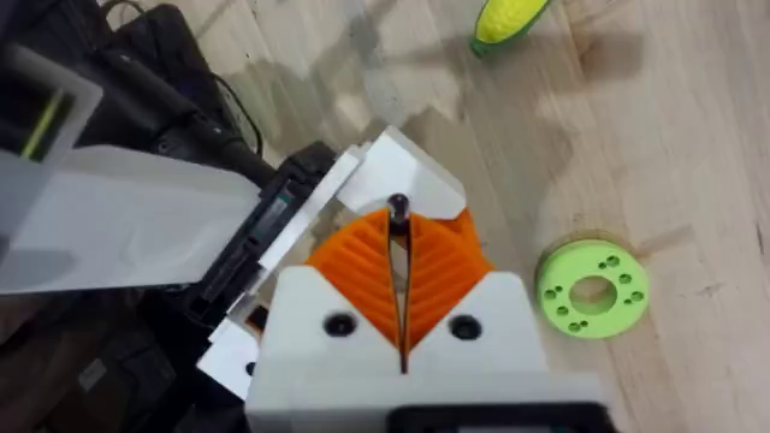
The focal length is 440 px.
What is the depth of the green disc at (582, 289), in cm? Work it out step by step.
Actual size ≈ 8.8 cm
Endpoints: (537, 289), (647, 289)
Size in pixels = 647 − 537 = 110 px
Depth = focal length × actual size ÷ size in pixels = 440 × 8.8 ÷ 110 = 35.2 cm
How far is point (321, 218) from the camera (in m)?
0.418
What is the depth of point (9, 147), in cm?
10.4
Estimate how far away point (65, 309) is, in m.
1.206
